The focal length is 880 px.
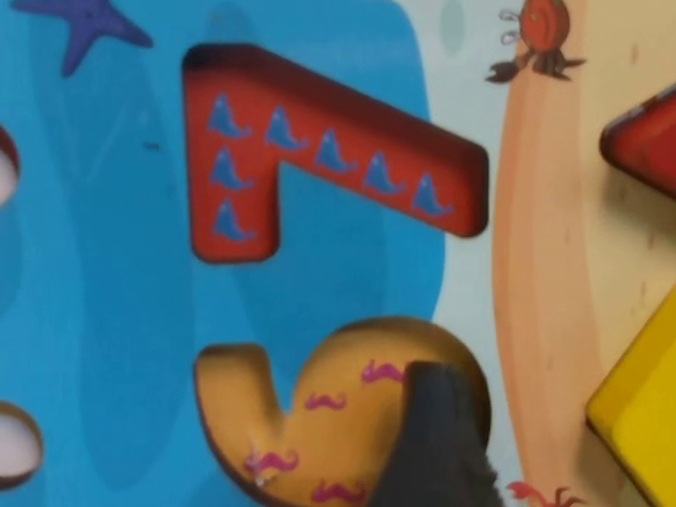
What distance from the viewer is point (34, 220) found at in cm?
10.8

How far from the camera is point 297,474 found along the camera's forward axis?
0.120 meters

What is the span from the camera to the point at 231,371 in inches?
4.59

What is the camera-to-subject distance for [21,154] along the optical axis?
0.106 meters

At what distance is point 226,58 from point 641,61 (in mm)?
51

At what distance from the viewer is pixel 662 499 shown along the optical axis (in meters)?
0.113

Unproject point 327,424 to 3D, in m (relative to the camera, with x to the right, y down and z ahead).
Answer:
(-0.001, 0.023, 0.119)

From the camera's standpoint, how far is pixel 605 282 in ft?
0.375

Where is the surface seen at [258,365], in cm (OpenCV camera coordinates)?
(-1.0, 1.5, 11.6)

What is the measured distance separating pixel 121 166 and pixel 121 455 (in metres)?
0.037

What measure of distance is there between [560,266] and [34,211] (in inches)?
2.60

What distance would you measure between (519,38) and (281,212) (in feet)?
0.119

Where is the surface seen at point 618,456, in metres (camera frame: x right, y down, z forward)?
(0.036, 0.026, 0.116)

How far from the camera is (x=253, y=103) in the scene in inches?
4.30

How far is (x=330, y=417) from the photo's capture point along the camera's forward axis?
0.119 meters

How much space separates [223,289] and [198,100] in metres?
0.024

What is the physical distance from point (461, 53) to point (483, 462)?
0.166 feet

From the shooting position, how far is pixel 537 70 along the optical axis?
109 millimetres
